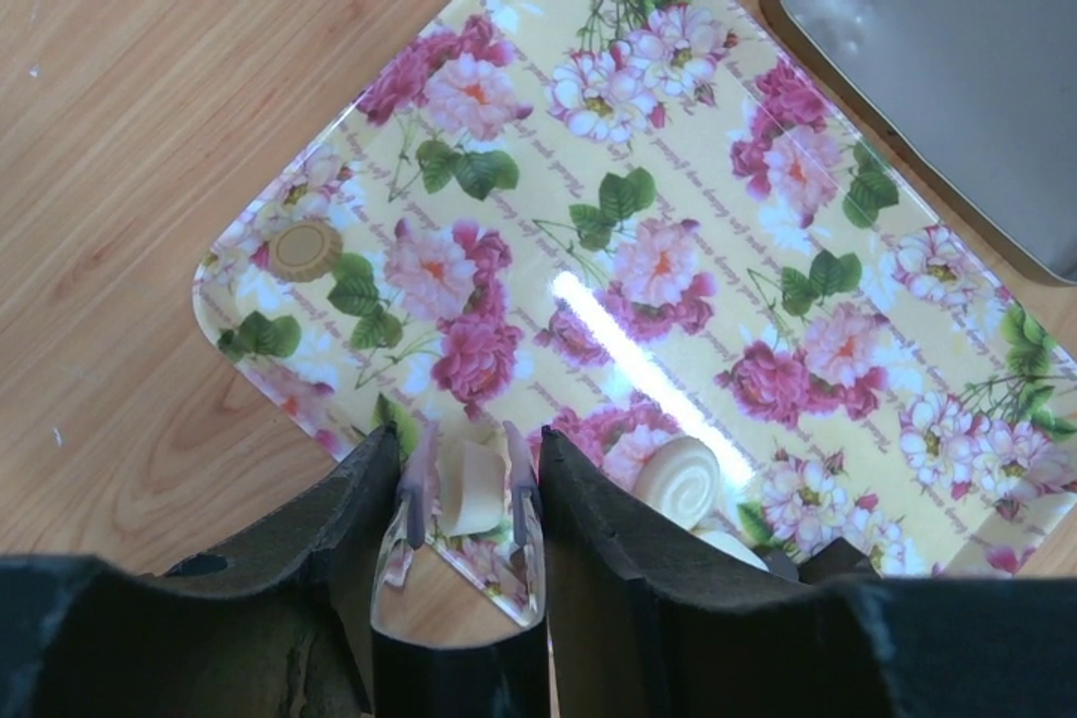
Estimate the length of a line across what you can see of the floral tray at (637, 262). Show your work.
Actual size ≈ 29.1 cm
Opposite edges: (283, 173), (1054, 344)
Size in the image = √((1054 - 283)² + (344 - 173)²) = 790 px
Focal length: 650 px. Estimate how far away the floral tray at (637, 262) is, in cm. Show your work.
Depth = focal length · actual size / size in the image = 650 · 29.1 / 790 = 23.9 cm
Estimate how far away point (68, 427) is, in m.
0.224
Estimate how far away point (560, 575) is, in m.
0.112
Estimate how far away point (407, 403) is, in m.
0.232
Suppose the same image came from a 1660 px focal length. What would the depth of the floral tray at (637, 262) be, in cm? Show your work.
Depth = focal length · actual size / size in the image = 1660 · 29.1 / 790 = 61.1 cm
